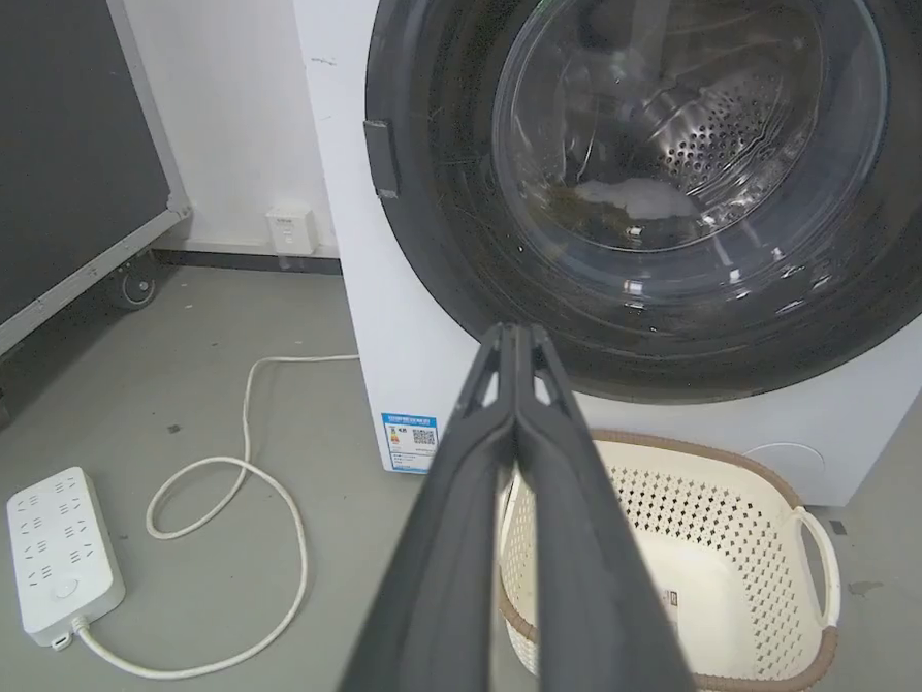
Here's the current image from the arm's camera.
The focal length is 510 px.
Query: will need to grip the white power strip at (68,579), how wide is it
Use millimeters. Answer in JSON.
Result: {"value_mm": 109}
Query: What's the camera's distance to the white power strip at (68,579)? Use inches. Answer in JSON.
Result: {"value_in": 22}
